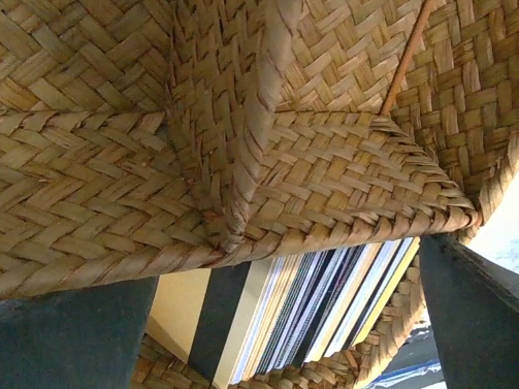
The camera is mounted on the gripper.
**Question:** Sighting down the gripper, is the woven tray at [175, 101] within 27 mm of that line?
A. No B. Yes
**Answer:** A

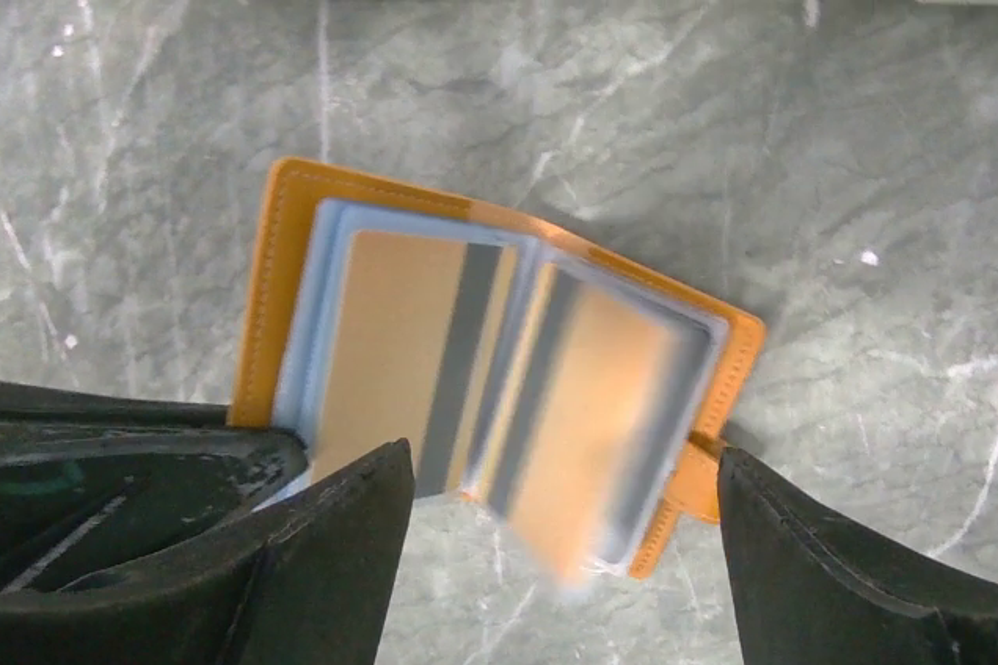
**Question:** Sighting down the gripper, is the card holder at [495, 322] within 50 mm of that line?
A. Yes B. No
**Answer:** A

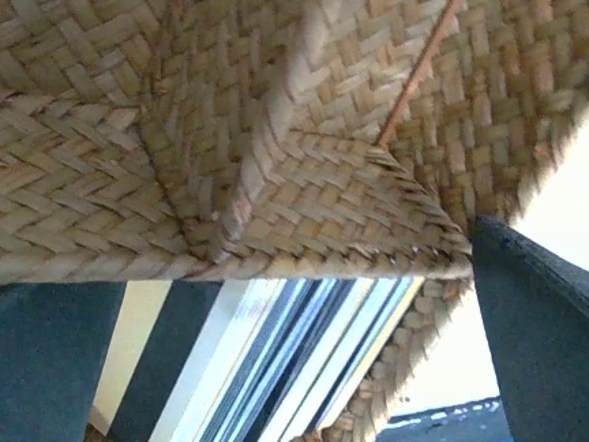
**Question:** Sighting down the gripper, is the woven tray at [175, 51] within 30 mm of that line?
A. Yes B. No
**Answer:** B

